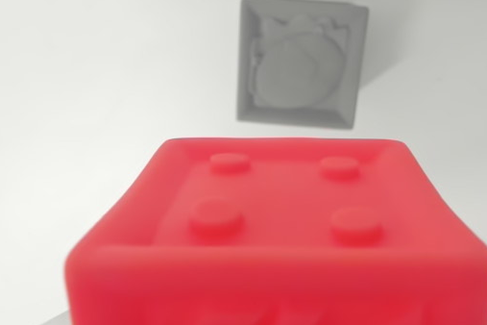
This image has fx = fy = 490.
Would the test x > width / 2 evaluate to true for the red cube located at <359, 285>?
yes
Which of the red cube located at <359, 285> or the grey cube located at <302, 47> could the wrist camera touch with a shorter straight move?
the red cube
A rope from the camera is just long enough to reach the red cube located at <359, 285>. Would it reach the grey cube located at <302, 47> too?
no
